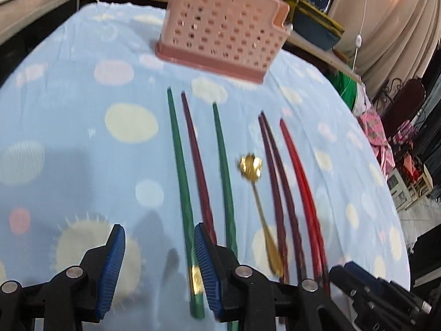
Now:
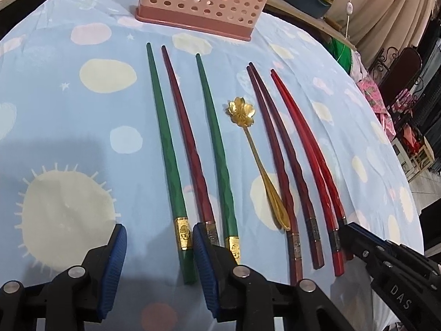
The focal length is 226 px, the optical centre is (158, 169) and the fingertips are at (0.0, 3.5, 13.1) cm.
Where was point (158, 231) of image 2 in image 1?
[174, 276]
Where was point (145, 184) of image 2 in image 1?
[165, 236]
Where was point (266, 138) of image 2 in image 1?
[270, 192]
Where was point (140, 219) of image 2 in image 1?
[160, 266]
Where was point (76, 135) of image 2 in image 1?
[104, 185]
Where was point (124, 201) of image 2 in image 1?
[147, 250]
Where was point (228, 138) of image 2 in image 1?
[238, 193]
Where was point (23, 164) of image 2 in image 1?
[55, 210]
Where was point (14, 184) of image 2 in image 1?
[48, 230]
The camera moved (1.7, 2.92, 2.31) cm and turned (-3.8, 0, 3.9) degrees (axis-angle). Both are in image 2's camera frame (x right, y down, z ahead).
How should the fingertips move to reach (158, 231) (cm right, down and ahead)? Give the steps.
Same point in image 1: (174, 276)
Lens distortion: too large to triangulate
Depth ≈ 12.9 cm
Right of the camera = (x - centre x) × depth / focal length = (158 - 158) × 12.9 / 226 = 0.0 cm
Down from the camera = (y - centre y) × depth / focal length = (231 - 169) × 12.9 / 226 = 3.5 cm
Offset = (right, down, depth) - fingertips = (0.0, 3.5, 12.9) - (0.0, 3.5, 13.1) = (0.0, 0.0, -0.2) cm
Would closing now pinch that exact spot? yes
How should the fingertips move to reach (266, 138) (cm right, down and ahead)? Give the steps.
Same point in image 1: (270, 192)
Lens distortion: too large to triangulate
Depth ≈ 18.3 cm
Right of the camera ≈ 9.5 cm
Down from the camera ≈ -2.8 cm
Offset = (right, down, depth) - fingertips = (9.5, -2.8, 18.3) - (0.0, 3.5, 13.1) = (9.5, -6.3, 5.2) cm
Would closing now pinch that exact spot? no
